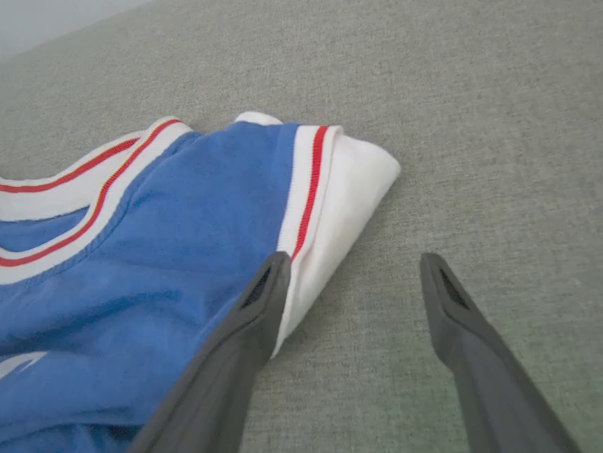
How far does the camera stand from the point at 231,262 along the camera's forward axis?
142 mm

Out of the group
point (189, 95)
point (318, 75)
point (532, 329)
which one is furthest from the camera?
point (189, 95)

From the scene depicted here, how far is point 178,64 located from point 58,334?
0.172m

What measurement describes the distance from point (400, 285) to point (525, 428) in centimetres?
7.3

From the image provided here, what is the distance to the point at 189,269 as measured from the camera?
0.147 m

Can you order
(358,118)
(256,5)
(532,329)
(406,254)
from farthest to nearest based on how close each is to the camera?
(256,5), (358,118), (406,254), (532,329)

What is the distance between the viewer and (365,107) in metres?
0.166

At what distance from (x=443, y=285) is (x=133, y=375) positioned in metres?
0.111

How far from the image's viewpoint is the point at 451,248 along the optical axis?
0.407ft

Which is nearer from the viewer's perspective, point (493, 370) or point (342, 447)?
point (493, 370)

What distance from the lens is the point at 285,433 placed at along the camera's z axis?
12.3cm

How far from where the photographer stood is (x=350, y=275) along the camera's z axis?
0.439 ft

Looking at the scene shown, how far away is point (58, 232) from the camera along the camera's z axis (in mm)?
193

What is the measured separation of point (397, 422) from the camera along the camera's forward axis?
11.1 cm

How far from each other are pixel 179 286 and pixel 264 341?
65mm

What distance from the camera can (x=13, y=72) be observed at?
34.1cm

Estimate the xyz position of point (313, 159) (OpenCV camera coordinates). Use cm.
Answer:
(0.5, -2.7, 13.9)

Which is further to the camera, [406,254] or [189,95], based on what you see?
[189,95]

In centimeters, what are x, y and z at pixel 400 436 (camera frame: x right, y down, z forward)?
(3.2, 6.9, 10.9)

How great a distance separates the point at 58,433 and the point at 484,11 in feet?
0.889

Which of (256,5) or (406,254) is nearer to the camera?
(406,254)

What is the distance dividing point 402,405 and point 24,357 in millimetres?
145

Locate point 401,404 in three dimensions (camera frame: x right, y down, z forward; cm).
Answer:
(3.3, 6.0, 11.2)
